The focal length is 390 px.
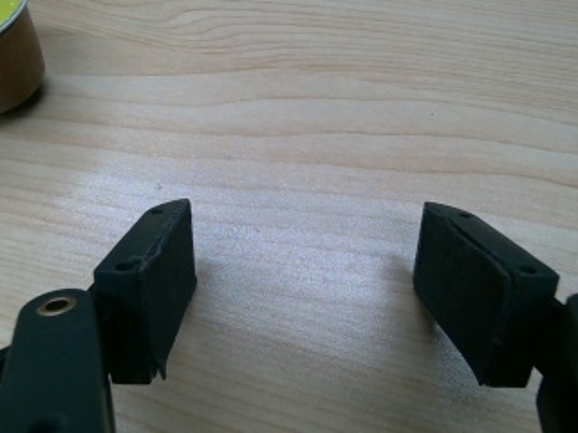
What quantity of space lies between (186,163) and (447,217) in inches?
3.09

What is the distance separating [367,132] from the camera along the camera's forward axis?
133 mm

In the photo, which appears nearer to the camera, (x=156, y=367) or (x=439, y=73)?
(x=156, y=367)

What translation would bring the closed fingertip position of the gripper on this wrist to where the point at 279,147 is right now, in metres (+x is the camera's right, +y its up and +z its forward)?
(-0.008, 0.031, 0.016)

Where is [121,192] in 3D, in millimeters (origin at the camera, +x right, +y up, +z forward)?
(-51, 7, 117)

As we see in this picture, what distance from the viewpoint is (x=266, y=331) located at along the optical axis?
0.327 ft

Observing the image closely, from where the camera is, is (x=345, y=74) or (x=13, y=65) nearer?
(x=13, y=65)

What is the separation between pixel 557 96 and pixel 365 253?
9.9cm

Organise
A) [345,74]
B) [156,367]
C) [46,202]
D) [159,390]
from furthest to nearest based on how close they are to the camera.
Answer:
1. [345,74]
2. [46,202]
3. [159,390]
4. [156,367]

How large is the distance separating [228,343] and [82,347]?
0.05 meters

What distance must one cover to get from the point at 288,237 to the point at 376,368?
0.04 metres

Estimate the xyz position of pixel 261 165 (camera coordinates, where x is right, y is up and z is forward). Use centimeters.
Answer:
(-0.9, 1.6, 12.5)

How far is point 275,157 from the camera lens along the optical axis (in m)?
0.13

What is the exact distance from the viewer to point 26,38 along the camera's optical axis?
0.363 feet

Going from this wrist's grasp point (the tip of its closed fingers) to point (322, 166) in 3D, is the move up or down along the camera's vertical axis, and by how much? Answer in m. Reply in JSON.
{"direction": "up", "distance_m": 0.024}

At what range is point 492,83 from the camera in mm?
147

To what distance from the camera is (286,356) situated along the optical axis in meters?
0.10

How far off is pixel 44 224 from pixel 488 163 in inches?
5.45

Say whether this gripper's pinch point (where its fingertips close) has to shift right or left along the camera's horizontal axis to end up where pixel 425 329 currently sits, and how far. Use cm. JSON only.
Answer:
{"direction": "right", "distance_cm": 3.1}

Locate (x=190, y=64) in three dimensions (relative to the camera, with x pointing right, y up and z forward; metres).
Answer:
(-0.037, 0.057, 0.145)

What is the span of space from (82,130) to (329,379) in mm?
110

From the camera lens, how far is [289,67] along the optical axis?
0.15 meters

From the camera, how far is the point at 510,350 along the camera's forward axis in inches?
2.68

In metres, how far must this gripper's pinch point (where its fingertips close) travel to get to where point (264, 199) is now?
0.02

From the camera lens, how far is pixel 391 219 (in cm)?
11.7

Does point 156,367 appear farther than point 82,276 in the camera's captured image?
No

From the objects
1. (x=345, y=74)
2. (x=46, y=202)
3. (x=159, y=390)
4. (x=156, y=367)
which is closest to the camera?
(x=156, y=367)
